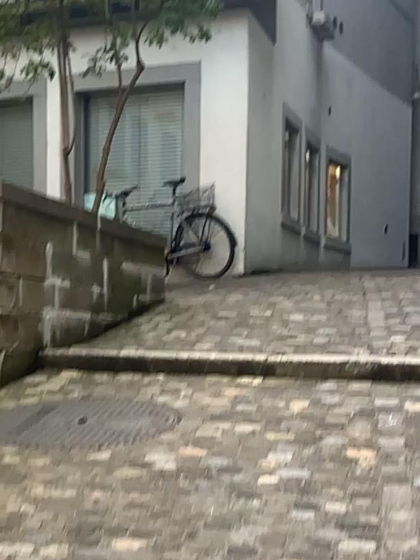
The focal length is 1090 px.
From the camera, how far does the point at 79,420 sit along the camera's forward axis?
3928 millimetres

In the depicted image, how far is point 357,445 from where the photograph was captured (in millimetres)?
3596

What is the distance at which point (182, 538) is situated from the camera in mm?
2835

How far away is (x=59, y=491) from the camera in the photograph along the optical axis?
3.19 metres
